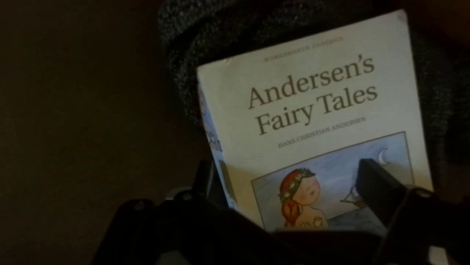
the white book measured width - 0.134 m
